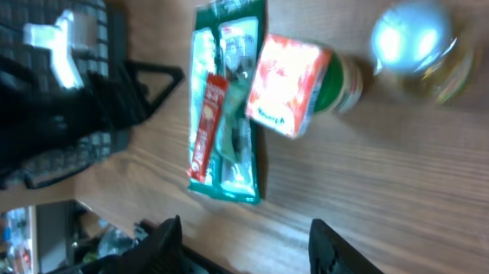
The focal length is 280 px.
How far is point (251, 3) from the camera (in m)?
0.38
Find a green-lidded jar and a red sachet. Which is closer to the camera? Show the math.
Green-lidded jar: pixel (343, 80), depth ≈ 24.5 cm
Red sachet: pixel (217, 83), depth ≈ 35.6 cm
Depths: 24.5 < 35.6
Closer: green-lidded jar
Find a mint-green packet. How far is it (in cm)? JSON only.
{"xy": [231, 20], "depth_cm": 39.5}
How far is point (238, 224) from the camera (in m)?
0.42
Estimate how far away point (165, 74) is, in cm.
32.0
